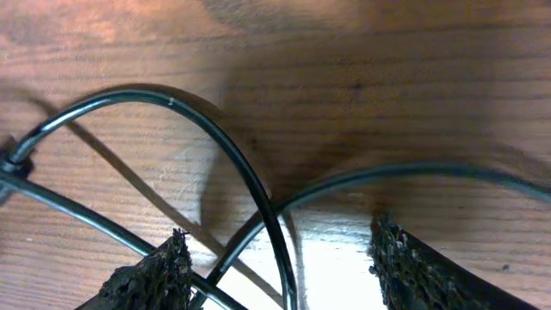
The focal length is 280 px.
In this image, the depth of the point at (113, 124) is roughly 10.6cm.
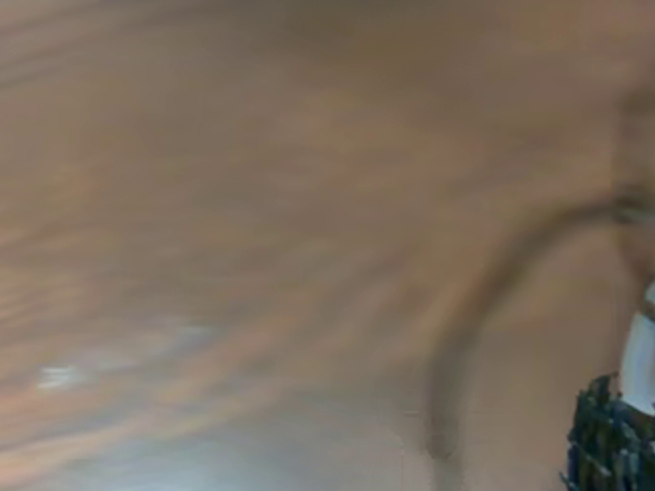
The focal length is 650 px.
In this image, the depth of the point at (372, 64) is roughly 32.2cm.
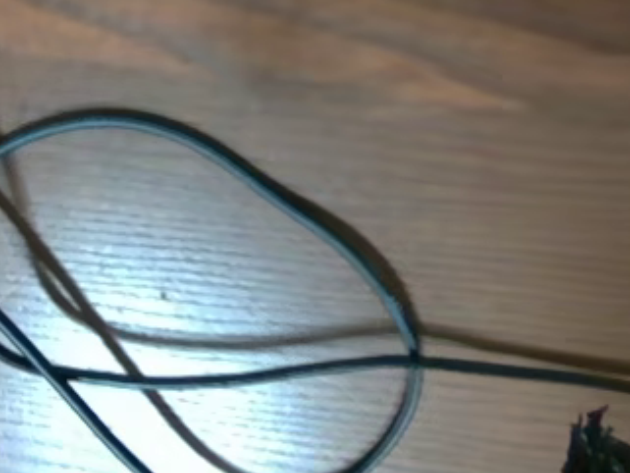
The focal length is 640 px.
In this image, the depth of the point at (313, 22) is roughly 20.1cm.
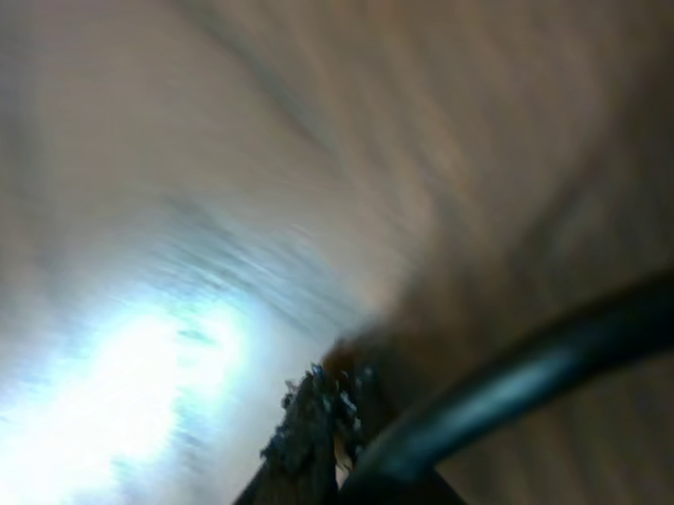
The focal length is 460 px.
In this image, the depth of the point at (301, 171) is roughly 9.3cm.
